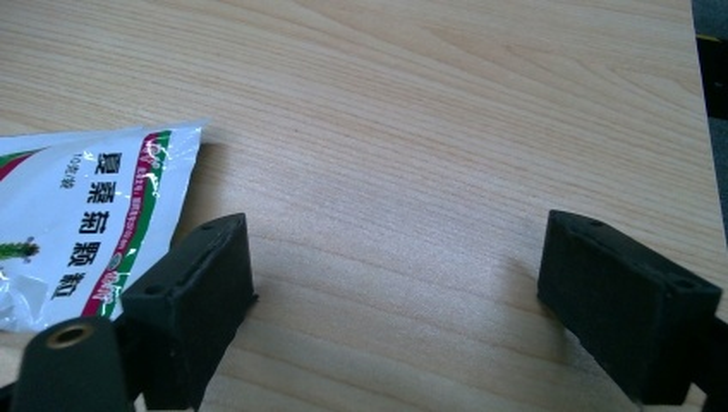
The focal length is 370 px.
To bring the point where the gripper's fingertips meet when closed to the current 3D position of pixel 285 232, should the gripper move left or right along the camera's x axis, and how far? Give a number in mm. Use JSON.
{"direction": "left", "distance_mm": 32}

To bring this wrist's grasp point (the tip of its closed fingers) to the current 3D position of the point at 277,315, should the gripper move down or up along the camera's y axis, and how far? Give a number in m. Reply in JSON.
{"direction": "down", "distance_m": 0.022}

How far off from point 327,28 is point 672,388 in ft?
0.510

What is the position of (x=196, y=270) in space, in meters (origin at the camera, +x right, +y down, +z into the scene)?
(-0.030, 0.012, 0.066)

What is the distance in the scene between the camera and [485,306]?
0.100m

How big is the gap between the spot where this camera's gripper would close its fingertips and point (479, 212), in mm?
27

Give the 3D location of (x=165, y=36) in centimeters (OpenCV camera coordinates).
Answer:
(-8.2, -7.0, 15.4)

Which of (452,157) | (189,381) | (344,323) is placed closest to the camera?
(189,381)

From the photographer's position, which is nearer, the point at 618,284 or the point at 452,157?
the point at 618,284

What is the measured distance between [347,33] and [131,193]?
10.2cm

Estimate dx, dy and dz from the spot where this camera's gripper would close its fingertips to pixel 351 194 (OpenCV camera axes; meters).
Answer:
(-0.013, -0.010, 0.004)

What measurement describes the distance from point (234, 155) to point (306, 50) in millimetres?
56

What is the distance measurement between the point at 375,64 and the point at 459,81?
0.033m

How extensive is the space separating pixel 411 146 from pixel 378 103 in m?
0.022

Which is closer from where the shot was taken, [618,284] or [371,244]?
[618,284]

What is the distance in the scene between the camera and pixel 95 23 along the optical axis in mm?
158

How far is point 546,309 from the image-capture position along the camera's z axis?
99mm

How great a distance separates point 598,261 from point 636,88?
105mm

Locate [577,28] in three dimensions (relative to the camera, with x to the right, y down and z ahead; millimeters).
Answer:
(90, -74, 155)

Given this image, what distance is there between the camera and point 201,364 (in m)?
0.065

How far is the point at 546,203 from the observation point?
0.115 m

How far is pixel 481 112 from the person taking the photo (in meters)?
0.133

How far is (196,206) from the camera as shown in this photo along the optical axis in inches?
4.52

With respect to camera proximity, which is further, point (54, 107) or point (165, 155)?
point (54, 107)

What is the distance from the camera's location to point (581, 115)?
0.132 meters

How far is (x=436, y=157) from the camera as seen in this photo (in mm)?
123

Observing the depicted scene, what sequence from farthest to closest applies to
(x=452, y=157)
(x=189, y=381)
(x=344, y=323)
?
1. (x=452, y=157)
2. (x=344, y=323)
3. (x=189, y=381)
